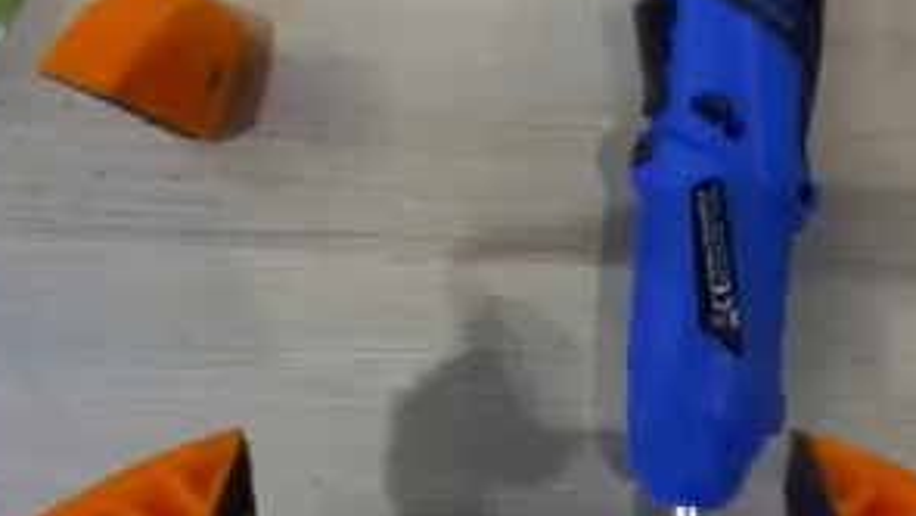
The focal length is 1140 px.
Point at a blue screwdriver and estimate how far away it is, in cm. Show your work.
Pixel: (728, 26)
Opposite edges: (642, 221), (800, 227)
Size in pixels = √((800 - 642)² + (227 - 221)²) = 158 px
Real size ≈ 4.6 cm
Depth = focal length × real size / size in pixels = 1140 × 4.6 / 158 = 33.2 cm
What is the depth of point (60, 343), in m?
0.376
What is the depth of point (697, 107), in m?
0.324
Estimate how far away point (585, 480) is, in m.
0.376
